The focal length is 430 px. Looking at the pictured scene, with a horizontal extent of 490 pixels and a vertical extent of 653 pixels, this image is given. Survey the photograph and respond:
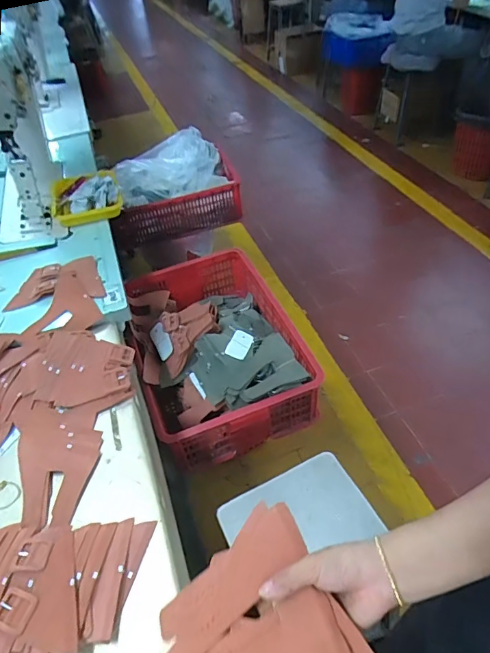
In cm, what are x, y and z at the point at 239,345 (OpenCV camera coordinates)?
(-1.5, 4.8, 110.0)

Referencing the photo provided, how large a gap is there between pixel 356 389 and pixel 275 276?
2.317ft

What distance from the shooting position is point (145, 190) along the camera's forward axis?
163.8cm

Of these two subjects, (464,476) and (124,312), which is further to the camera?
(464,476)

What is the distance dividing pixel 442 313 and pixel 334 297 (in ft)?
1.548

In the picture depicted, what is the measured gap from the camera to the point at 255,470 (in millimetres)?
1462

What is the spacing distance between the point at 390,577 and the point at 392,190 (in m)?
2.423

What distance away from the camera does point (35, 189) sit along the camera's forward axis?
1.175 m

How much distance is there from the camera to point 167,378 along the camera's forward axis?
44.07 inches

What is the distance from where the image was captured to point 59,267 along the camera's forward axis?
105.3cm

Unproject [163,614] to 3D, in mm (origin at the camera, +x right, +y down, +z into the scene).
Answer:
(-81, 287, 429)

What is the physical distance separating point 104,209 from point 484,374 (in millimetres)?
1480

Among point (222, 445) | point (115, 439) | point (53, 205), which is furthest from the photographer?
point (53, 205)

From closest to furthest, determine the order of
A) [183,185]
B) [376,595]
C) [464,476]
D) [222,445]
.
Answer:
[376,595]
[222,445]
[464,476]
[183,185]

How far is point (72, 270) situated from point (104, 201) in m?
0.275

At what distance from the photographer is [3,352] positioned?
34.73 inches

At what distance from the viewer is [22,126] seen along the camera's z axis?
3.684 ft

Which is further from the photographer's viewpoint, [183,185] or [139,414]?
[183,185]

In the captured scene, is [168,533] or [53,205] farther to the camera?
[53,205]

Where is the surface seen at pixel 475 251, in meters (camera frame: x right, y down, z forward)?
(1.101, -0.357, 2.049)

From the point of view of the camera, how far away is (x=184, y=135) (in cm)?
173.6

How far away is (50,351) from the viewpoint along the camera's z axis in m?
0.876

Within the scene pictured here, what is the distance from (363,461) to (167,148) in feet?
4.564
